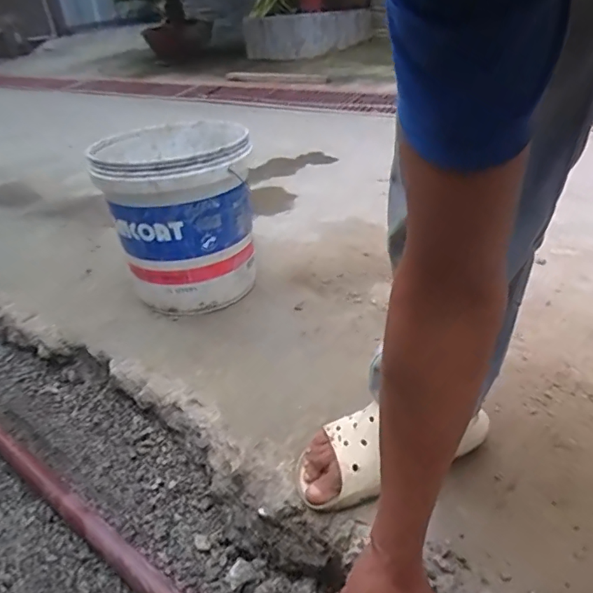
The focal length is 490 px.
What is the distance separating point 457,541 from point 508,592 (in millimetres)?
66

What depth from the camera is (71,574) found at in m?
0.641

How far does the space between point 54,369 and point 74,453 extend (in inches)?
9.74

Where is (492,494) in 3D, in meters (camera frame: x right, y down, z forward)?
(0.241, 0.242, 0.596)

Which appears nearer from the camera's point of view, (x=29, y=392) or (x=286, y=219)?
(x=29, y=392)

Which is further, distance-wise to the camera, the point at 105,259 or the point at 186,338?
the point at 105,259

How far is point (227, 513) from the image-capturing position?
69.0cm

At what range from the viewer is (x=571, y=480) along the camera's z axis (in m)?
0.608

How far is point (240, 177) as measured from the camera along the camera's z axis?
897mm

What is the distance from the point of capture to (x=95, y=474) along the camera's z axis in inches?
30.70

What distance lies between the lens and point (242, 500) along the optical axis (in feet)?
2.166

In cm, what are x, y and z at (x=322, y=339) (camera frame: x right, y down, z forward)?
(4.8, 7.9, 89.8)

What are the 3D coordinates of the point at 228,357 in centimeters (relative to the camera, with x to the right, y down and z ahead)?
(-12.0, 10.9, 86.2)

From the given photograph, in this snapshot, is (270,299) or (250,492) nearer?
(250,492)

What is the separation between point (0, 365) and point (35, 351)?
8.7 centimetres

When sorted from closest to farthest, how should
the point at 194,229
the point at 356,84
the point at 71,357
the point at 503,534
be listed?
the point at 503,534
the point at 194,229
the point at 71,357
the point at 356,84

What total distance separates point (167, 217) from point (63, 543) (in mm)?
527

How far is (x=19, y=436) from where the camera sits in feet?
2.826

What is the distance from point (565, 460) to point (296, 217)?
92.9cm

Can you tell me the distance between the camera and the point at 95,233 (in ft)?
4.644

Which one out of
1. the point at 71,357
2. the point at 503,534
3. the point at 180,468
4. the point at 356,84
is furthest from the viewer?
the point at 356,84

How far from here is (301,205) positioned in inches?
57.35

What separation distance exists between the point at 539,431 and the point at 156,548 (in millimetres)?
553
